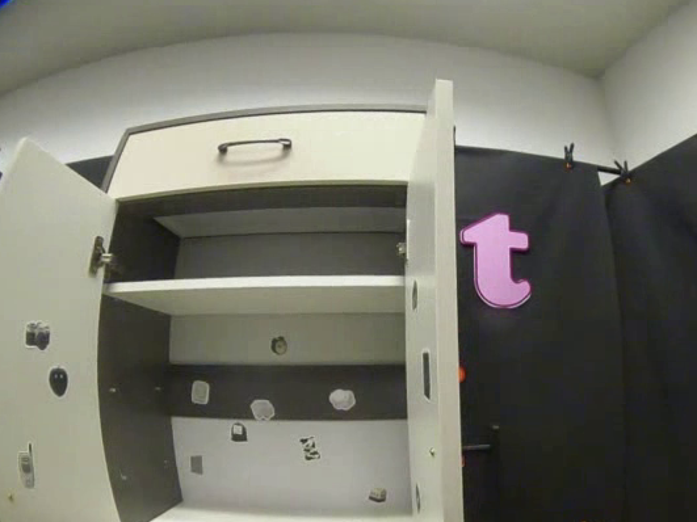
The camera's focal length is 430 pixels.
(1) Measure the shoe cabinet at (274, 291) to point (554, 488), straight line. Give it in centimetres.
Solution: It comes to 82.9cm.
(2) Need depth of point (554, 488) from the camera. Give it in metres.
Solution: Approximately 0.771m.
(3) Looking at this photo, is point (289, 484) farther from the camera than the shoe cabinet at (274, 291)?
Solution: Yes
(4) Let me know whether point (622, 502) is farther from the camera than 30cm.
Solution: Yes
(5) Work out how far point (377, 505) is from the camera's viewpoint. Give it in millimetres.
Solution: I'd say 696mm.
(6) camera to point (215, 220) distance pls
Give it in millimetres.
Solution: Estimated at 760mm.
